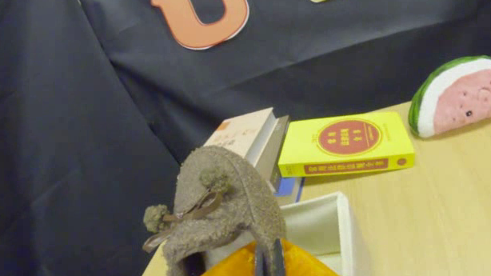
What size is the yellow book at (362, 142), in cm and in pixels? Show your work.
Actual size ~ 27.6 cm
Opposite edges: (281, 150), (410, 138)
Size in the image = sqrt((410 - 281)**2 + (150 - 138)**2) = 130 px
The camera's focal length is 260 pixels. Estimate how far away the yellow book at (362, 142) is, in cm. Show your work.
Depth = focal length * actual size / size in the image = 260 * 27.6 / 130 = 55.2 cm
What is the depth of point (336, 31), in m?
0.723
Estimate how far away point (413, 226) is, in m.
0.340
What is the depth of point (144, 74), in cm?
86.0
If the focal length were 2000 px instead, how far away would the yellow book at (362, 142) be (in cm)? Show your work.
Depth = focal length * actual size / size in the image = 2000 * 27.6 / 130 = 424.6 cm
